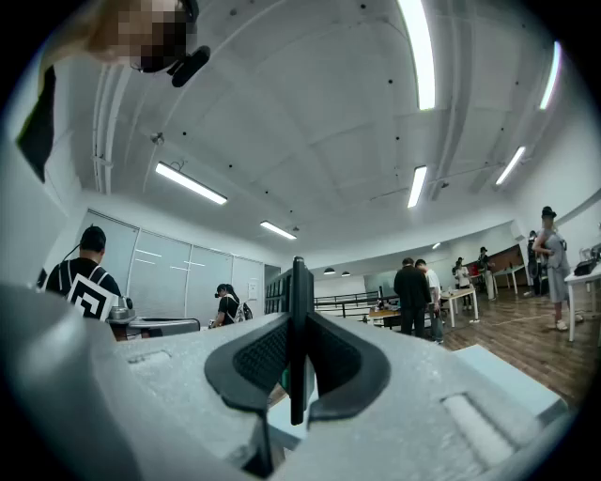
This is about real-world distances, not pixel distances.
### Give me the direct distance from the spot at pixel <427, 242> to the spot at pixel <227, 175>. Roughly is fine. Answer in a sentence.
The 3D distance between the spot at pixel <427, 242> and the spot at pixel <227, 175> comes to 17 ft.

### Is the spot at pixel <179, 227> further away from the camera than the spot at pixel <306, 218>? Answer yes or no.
no

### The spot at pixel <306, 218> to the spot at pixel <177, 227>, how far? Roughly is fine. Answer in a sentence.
Measured in 3D, the distance from the spot at pixel <306, 218> to the spot at pixel <177, 227> is 11 ft.

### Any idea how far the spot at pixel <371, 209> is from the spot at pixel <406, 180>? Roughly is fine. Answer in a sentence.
The Euclidean distance from the spot at pixel <371, 209> to the spot at pixel <406, 180> measures 4 ft.

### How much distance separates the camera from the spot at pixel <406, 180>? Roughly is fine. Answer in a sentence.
The spot at pixel <406, 180> appears at a camera distance of 9 ft.

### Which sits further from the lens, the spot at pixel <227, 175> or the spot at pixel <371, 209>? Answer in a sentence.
In terms of distance to the camera, between the spot at pixel <371, 209> and the spot at pixel <227, 175> the larger belongs to the spot at pixel <371, 209>.

